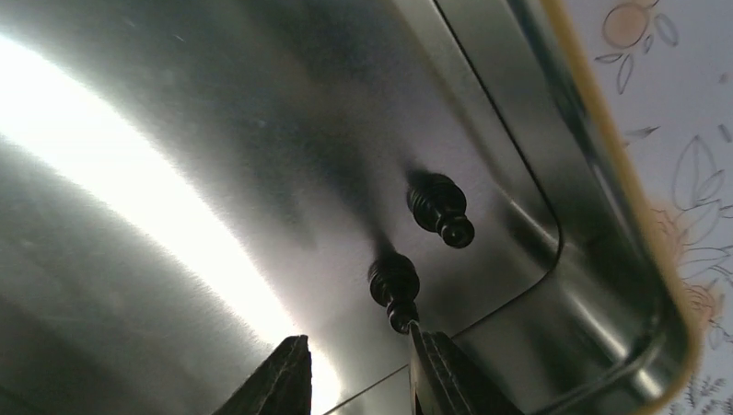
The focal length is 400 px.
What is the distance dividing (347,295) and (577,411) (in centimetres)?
7.1

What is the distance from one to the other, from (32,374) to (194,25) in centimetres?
12.8

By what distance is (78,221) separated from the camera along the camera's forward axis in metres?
0.11

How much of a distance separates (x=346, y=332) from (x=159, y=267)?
0.06 meters

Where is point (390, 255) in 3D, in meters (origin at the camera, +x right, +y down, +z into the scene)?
(0.008, 0.015, 0.126)

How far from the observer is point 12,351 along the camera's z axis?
0.12 meters

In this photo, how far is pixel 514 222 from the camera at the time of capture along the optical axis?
0.412 ft

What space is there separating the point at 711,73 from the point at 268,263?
0.14 meters

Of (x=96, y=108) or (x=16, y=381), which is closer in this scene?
(x=96, y=108)

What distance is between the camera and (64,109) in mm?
100

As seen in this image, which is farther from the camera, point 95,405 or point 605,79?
point 95,405

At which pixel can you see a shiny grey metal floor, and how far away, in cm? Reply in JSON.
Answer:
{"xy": [153, 130], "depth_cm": 10.4}

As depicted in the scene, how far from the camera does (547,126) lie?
11.6 centimetres

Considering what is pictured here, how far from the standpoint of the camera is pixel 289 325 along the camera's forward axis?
13.2cm

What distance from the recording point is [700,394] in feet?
0.56

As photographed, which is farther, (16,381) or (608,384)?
(16,381)

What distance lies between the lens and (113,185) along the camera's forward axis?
0.355 feet

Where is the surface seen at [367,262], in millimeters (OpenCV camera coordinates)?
(0, 18, 126)
